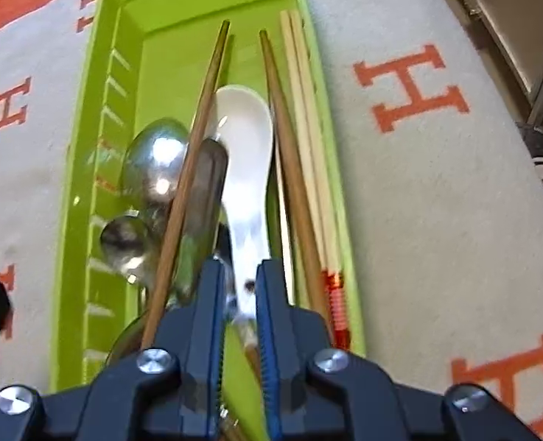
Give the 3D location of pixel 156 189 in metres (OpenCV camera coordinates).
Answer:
(-0.055, -0.014, 0.209)

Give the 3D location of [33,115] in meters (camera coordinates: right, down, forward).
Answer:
(-0.166, -0.070, 0.276)

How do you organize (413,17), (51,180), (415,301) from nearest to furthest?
(415,301) < (413,17) < (51,180)

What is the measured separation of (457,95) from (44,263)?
237mm

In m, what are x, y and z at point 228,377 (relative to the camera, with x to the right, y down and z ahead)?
(-0.017, 0.067, 0.183)

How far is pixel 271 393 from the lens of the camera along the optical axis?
8.2 centimetres

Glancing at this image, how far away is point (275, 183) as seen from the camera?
202mm

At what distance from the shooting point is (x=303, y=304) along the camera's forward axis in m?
0.184

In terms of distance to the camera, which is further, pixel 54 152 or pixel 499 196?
pixel 54 152

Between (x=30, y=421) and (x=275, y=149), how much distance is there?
0.163 m

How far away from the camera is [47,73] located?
0.288m

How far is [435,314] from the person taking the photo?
0.566ft

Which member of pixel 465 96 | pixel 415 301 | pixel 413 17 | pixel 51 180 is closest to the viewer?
pixel 415 301

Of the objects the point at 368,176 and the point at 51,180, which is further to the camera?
the point at 51,180

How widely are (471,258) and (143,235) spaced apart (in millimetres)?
139

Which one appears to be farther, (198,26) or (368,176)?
(198,26)

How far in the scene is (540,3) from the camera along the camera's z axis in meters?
0.577

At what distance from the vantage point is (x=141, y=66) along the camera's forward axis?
0.847ft

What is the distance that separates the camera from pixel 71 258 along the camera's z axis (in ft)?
0.578

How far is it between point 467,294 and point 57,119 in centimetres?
25.9

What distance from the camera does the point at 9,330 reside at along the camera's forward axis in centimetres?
22.2

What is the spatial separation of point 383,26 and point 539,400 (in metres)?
0.200
